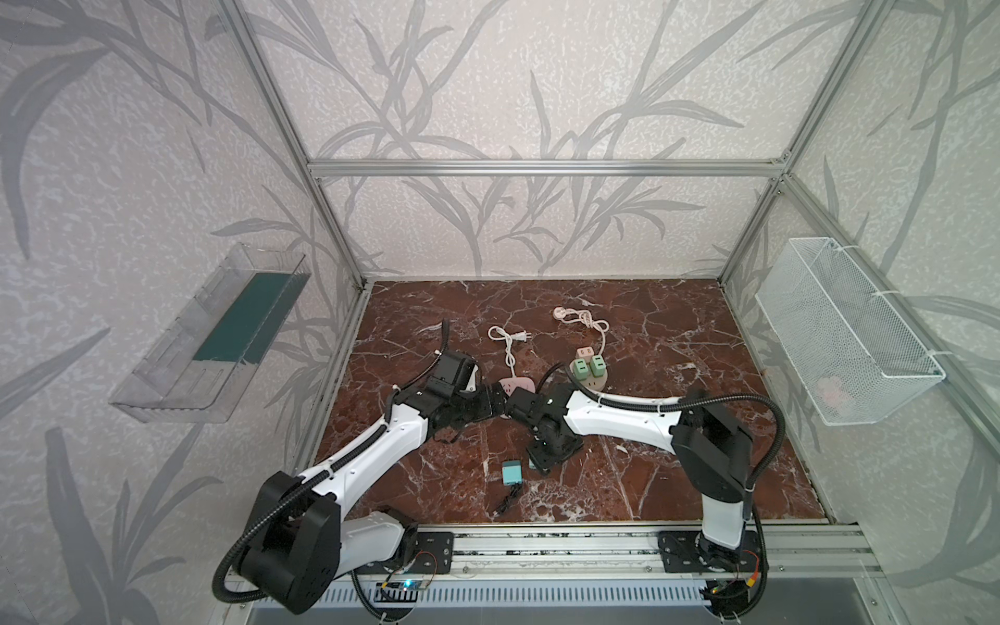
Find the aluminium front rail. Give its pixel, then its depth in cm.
(801, 551), 76.9 cm
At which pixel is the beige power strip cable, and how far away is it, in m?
(565, 314), 1.126 m
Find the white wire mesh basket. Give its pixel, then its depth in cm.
(865, 375), 62.5 cm
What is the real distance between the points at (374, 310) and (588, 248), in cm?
68.6
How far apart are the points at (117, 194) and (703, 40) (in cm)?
104.2
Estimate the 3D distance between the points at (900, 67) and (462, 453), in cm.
114.7
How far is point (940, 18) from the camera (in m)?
0.633
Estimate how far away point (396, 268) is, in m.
1.249
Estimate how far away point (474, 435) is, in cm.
91.2
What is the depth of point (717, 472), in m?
0.467
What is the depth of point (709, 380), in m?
1.012
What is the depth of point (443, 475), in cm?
85.3
